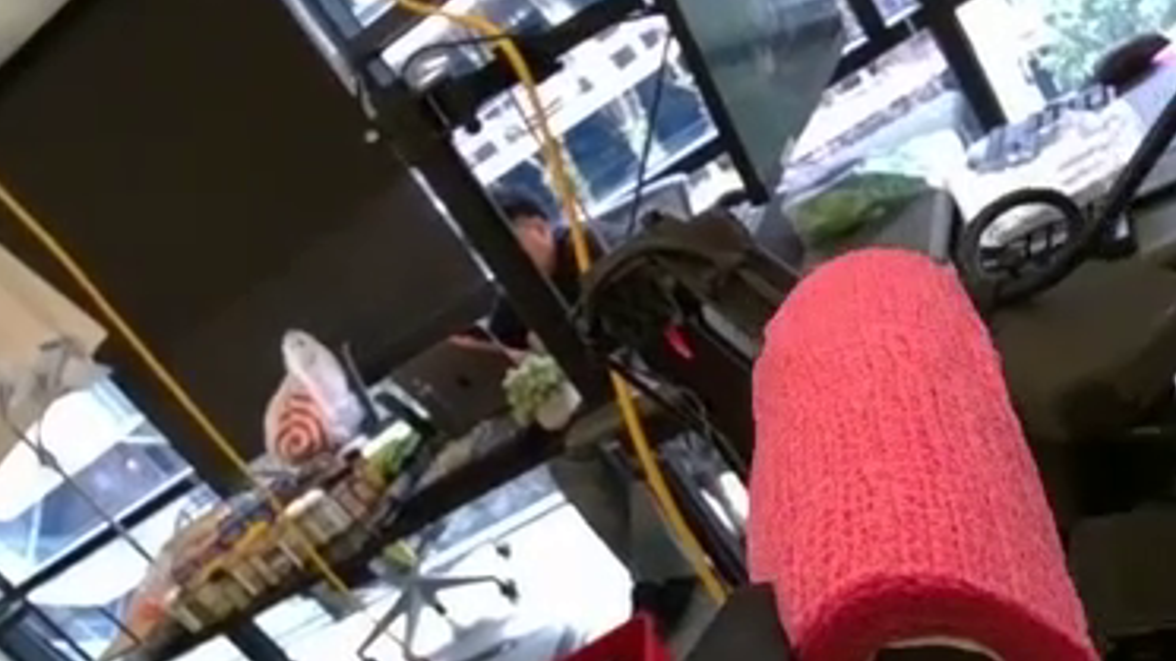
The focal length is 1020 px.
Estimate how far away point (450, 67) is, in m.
1.058
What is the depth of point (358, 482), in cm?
242.2
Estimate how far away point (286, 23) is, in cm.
310.2
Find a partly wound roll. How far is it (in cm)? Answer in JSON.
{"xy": [908, 555], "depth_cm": 9.1}
